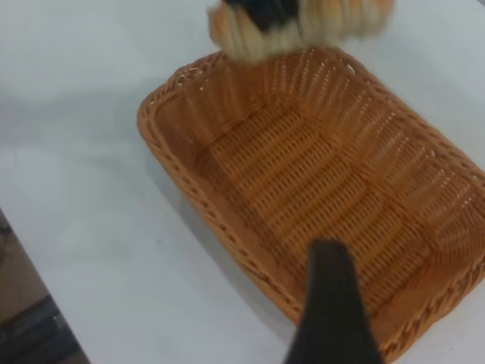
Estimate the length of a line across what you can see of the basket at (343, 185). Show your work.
Actual span: about 29.5 cm
Edge pixels: (200, 59), (451, 310)
Span in pixels = sqrt((451 - 200)^2 + (310 - 59)^2) = 355 px
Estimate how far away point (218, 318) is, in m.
0.533
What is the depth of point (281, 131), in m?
0.611
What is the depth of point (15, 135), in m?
0.624
